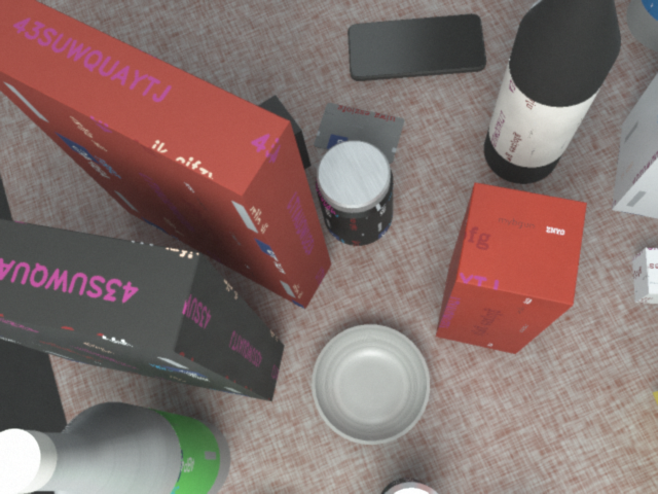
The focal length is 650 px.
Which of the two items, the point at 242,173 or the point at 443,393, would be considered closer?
the point at 242,173

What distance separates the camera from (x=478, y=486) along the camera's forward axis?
1.876 ft

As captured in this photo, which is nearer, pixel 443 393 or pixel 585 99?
pixel 585 99

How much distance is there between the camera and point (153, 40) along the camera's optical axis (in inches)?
29.50

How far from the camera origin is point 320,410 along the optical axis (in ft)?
1.888

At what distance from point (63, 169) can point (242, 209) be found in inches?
15.71

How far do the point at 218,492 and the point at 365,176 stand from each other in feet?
1.025

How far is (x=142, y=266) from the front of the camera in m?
0.347

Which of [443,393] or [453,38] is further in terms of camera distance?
[453,38]

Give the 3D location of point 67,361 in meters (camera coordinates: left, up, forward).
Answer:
(0.257, -0.112, 0.640)

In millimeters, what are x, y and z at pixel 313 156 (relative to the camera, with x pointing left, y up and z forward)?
(17, 95, 686)

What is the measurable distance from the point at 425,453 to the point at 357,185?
9.70 inches

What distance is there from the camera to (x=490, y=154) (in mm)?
645

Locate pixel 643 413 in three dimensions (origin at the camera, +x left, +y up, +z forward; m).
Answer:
(-0.279, -0.147, 0.579)

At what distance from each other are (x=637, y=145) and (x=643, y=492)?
30.4 centimetres

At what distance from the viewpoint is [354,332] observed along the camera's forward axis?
60.0 cm

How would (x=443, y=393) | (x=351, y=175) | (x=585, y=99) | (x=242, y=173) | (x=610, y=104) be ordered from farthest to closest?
(x=610, y=104) → (x=443, y=393) → (x=351, y=175) → (x=585, y=99) → (x=242, y=173)

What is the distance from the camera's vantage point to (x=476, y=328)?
0.542 metres

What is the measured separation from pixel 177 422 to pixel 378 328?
0.656ft

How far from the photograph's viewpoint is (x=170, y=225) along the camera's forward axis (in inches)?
23.98

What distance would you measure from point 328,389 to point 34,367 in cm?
109.4

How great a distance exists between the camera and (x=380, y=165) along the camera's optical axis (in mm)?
563

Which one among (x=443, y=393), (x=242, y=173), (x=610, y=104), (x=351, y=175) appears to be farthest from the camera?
(x=610, y=104)
